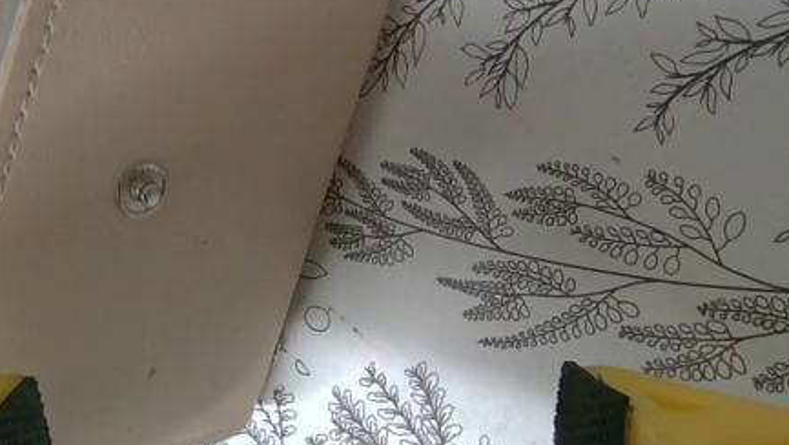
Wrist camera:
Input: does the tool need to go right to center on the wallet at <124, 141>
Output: No.
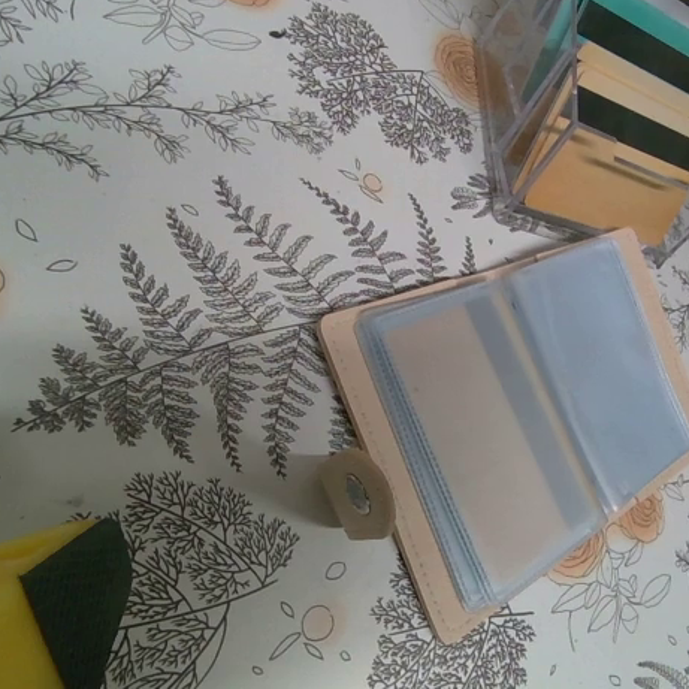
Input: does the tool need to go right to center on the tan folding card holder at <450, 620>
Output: Yes.
